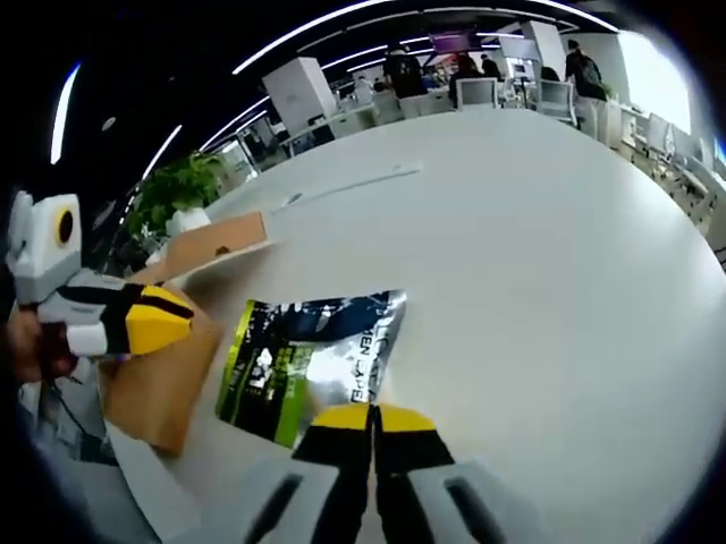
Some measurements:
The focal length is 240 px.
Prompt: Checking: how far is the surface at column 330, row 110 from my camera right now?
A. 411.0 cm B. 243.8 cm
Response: A

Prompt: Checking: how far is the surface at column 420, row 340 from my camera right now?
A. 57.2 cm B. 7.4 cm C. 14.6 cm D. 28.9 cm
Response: C

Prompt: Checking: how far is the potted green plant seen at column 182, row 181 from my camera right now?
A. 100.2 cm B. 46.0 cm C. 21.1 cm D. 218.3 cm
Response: B

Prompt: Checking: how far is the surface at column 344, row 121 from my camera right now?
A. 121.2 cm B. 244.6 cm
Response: B

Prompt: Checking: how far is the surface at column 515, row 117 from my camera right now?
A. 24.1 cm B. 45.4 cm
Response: B

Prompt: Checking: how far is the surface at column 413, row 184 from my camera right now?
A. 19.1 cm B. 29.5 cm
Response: B

